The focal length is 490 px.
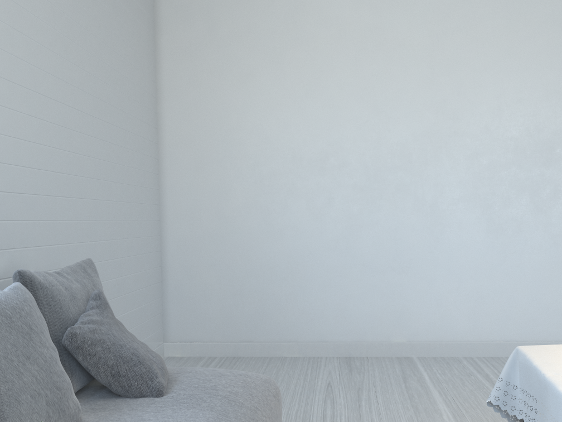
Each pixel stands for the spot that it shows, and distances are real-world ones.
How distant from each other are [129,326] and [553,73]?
4.27m

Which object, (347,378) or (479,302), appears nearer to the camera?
(347,378)

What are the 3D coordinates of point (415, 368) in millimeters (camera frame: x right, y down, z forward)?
(1125, 1321, 4123)

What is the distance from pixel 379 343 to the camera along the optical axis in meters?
4.51

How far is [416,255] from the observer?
4.51 metres

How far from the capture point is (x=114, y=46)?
12.9 feet

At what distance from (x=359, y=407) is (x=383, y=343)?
50.5 inches

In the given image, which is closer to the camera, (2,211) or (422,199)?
(2,211)

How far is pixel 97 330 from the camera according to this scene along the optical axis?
7.06 ft

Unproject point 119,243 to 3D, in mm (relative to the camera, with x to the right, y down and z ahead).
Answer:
(-1270, 257, 3888)

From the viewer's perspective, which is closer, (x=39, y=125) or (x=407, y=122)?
(x=39, y=125)

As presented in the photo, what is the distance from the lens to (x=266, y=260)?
15.3 ft

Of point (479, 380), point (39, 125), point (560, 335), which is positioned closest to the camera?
point (39, 125)

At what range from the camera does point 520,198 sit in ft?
14.5

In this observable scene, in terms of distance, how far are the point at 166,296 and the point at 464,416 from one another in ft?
9.37

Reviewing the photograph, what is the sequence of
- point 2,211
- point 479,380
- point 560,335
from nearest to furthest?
point 2,211 < point 479,380 < point 560,335

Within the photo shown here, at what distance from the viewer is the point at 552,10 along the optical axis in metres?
4.42

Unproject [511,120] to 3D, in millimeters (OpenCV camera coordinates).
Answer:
(2067, -807, 4441)

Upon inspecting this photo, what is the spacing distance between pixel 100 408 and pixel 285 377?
7.21 feet

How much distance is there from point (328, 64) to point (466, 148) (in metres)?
1.48

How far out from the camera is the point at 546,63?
4.42 metres

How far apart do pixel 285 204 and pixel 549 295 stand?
2.50m

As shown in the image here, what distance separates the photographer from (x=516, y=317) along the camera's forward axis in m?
4.41
